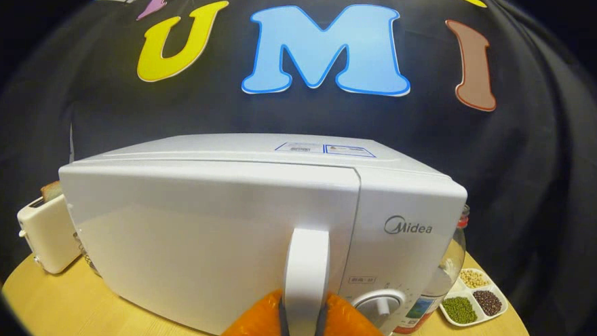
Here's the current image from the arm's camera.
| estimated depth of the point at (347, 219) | 10 cm |
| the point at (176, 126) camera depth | 51 cm |
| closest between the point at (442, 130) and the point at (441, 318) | the point at (441, 318) |
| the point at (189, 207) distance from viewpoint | 11 cm |
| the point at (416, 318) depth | 15 cm |
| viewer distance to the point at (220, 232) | 11 cm |
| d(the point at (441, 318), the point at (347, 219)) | 29 cm |
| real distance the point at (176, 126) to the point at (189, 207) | 49 cm |
